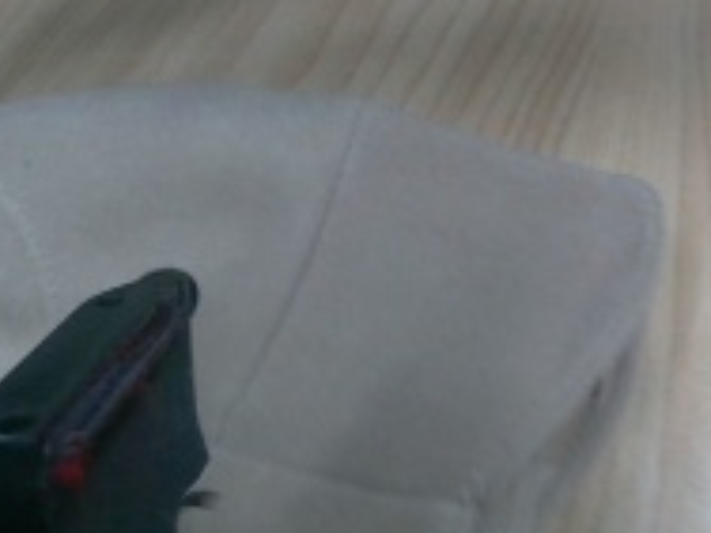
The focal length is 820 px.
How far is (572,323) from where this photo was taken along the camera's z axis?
0.482 ft

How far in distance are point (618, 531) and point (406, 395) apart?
4.2 cm

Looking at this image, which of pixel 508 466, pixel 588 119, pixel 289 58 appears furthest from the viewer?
pixel 289 58

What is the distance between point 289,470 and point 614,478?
0.057 m

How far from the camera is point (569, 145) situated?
0.611 feet

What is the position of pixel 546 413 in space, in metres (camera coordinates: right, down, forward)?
(0.033, 0.025, 0.138)

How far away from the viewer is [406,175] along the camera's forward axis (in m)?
0.160

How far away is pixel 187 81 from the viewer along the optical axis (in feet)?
0.701

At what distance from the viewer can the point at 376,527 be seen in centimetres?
13.0

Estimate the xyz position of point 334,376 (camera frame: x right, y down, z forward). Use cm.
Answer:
(-0.3, 1.8, 13.6)

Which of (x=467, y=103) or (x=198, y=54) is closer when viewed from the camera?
(x=467, y=103)

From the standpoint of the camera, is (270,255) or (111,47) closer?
(270,255)

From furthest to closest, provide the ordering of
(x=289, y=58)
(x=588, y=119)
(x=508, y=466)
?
1. (x=289, y=58)
2. (x=588, y=119)
3. (x=508, y=466)

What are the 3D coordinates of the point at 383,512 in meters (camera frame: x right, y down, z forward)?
(0.005, 0.040, 0.131)

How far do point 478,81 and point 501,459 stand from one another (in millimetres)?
104

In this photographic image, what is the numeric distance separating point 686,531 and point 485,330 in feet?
0.155

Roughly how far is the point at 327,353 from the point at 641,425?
0.058 meters

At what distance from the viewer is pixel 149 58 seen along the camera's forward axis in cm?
22.1

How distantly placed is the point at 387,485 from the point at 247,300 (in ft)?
0.130

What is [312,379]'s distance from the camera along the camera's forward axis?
0.440ft

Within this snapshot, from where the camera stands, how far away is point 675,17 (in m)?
0.208

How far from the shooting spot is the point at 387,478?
0.436 feet

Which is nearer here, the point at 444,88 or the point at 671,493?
the point at 671,493
